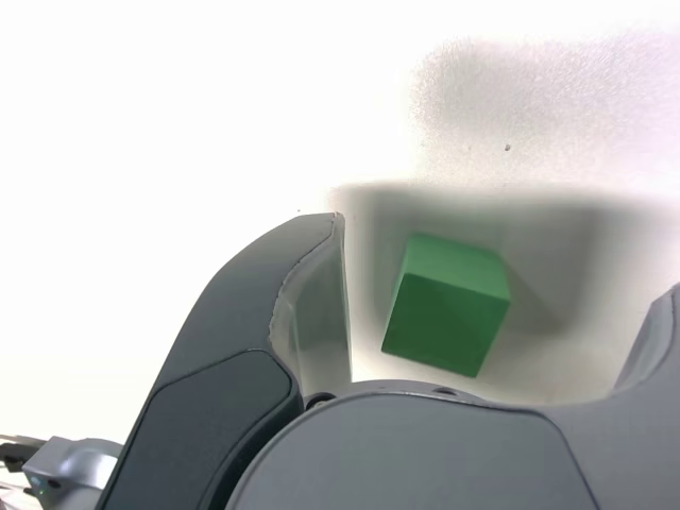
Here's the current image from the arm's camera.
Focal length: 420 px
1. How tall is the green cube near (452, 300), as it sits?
approx. 3.7 cm
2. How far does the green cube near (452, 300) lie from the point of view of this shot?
approx. 15.7 cm
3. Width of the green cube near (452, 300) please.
approx. 4.1 cm
